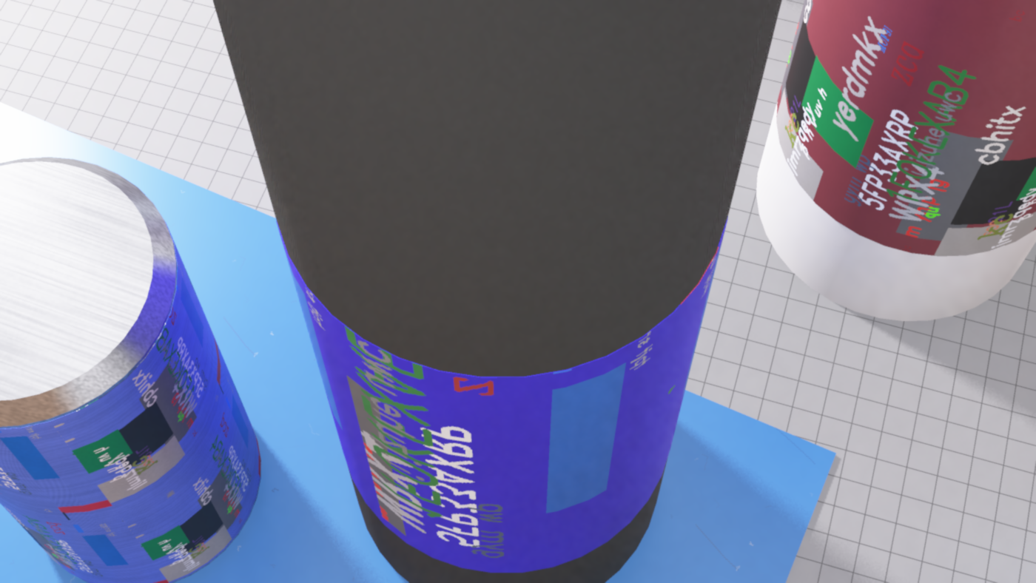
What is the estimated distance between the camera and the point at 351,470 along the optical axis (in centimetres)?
35.5

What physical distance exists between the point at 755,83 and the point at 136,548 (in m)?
0.22

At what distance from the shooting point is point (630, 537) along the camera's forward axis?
0.37 meters

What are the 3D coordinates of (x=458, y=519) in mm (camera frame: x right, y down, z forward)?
(-14, 52, 320)

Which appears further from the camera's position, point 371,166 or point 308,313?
point 308,313

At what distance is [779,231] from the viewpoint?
1.426 ft

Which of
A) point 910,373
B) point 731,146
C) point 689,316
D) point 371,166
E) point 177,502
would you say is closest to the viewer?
point 371,166

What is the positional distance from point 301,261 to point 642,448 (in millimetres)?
100

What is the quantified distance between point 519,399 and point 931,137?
150mm

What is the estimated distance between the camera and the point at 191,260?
0.44 m

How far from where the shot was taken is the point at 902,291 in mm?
416

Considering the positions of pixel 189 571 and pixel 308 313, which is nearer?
pixel 308 313

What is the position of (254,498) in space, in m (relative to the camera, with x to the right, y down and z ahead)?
(-0.074, 0.058, 0.396)

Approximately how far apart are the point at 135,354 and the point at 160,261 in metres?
0.02

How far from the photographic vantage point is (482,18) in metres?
0.17

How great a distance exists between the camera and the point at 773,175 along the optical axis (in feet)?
1.40

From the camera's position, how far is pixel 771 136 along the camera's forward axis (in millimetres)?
428
